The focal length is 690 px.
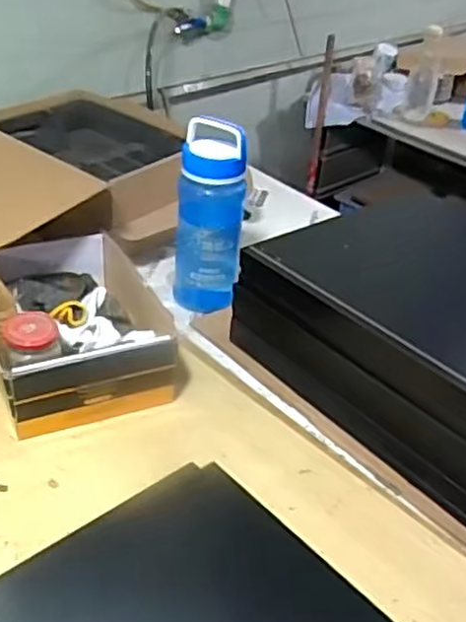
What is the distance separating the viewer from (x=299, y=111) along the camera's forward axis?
7.090 feet

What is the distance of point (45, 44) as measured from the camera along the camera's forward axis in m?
1.458

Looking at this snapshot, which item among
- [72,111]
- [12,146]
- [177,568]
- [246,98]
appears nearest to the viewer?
[177,568]

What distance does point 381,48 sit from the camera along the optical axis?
2.336m

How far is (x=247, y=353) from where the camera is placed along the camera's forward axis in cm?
101.4

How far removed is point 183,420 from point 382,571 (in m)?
0.304

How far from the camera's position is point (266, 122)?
7.133 feet

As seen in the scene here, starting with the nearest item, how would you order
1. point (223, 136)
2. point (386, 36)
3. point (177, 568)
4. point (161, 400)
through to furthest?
point (177, 568), point (161, 400), point (223, 136), point (386, 36)

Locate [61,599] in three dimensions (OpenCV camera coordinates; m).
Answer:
(-0.131, 0.221, 0.509)

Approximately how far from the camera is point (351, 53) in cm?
223.9

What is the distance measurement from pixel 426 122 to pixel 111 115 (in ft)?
3.471

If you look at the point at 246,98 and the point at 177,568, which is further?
the point at 246,98

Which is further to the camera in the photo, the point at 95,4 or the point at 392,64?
the point at 392,64

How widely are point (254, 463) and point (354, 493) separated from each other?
0.121m

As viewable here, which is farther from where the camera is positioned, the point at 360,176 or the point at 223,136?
the point at 360,176

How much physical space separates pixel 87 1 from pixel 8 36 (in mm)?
185

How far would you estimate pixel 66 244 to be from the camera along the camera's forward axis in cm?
103.7

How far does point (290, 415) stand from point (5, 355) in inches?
14.92

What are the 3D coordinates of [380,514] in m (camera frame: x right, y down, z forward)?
(0.168, 0.231, 0.775)

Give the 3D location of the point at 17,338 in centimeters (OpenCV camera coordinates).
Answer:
(-25.7, 3.3, 80.8)

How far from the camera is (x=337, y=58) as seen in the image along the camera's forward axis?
2.186 m

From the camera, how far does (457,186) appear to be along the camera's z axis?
2270 mm

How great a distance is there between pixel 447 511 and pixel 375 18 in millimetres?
1906
